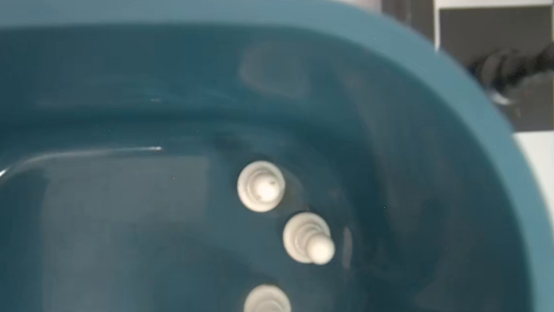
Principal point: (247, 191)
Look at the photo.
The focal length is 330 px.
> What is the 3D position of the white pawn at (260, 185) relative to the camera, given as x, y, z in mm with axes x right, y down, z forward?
[5, 0, 110]
